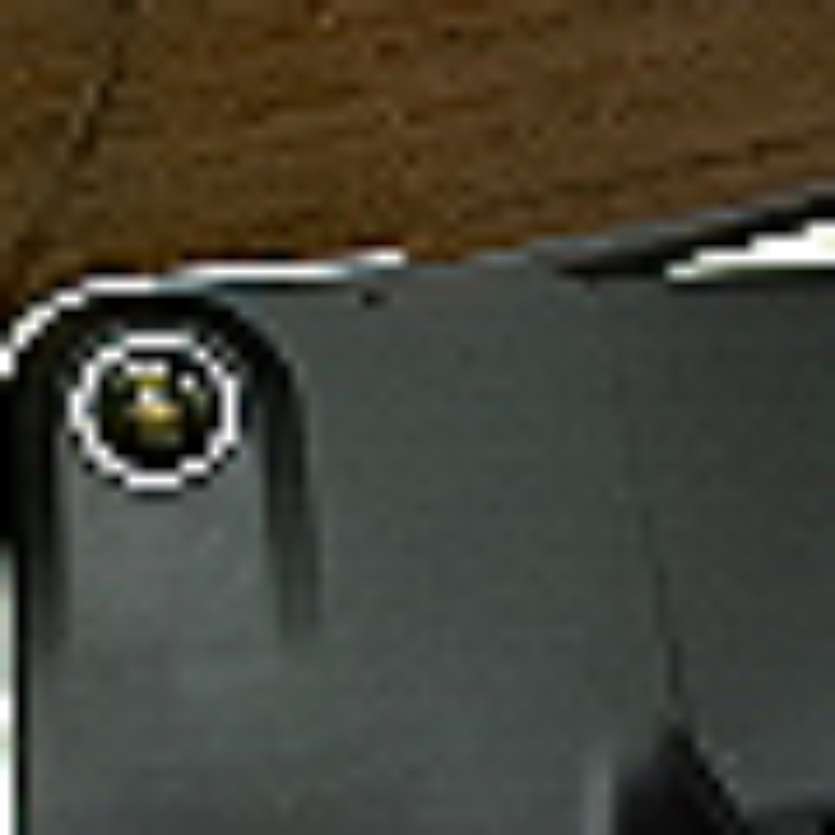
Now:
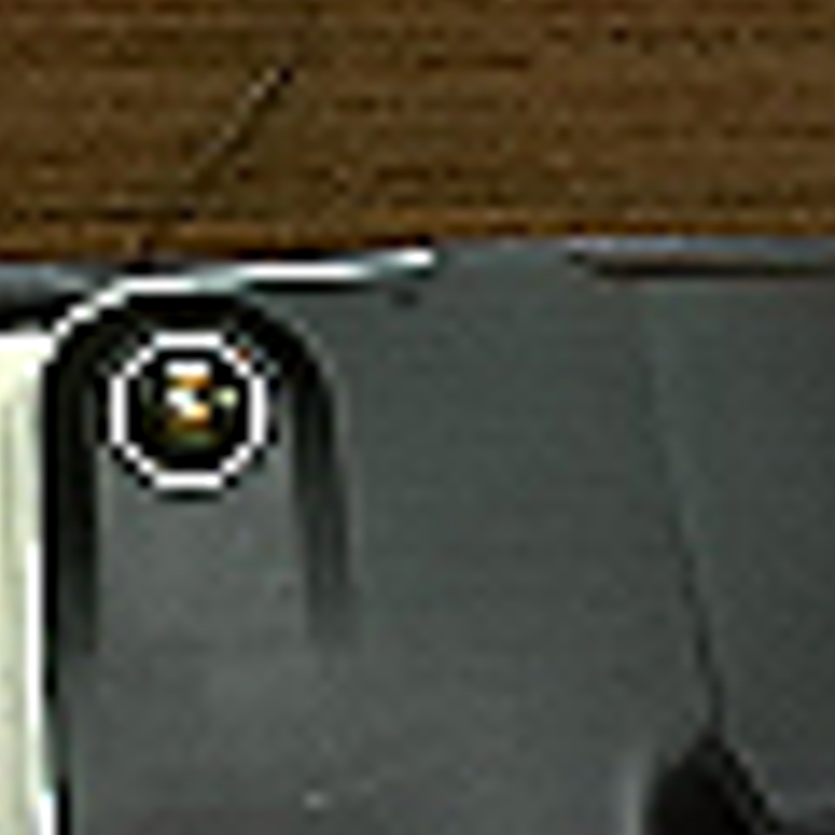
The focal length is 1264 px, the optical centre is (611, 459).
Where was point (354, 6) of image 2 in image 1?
[173, 63]
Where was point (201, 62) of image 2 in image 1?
[24, 154]
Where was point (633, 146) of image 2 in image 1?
[486, 154]
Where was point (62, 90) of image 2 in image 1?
out of view
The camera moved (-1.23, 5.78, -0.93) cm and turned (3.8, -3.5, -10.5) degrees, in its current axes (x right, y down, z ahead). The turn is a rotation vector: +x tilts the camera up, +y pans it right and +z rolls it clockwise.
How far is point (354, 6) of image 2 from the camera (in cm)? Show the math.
Same point in image 1: (173, 63)
Lens distortion: small
Corrected for the turn = (173, 63) rotated by (-3.8, 3.5, 10.5) degrees = (334, 96)
Disparity in y = 96 - 6 = 90 px
Pixels from centre = 96 - 459 = -363 px
Depth = (focal length · move down - pixels from centre · move ahead) / disparity = (1264 · 5.78 - (-363) · (-0.93)) / 90 = (7305.92 - 337.59) / 90 = 6968.33 / 90 = 77.4 cm
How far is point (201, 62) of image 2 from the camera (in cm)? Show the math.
Same point in image 1: (24, 154)
Lens distortion: small
Corrected for the turn = (24, 154) rotated by (-3.8, 3.5, 10.5) degrees = (178, 157)
Disparity in y = 157 - 62 = 95 px
Pixels from centre = 157 - 459 = -302 px
Depth = (focal length · move down - pixels from centre · move ahead) / disparity = (1264 · 5.78 - (-302) · (-0.93)) / 95 = (7305.92 - 280.86) / 95 = 7025.06 / 95 = 73.9 cm
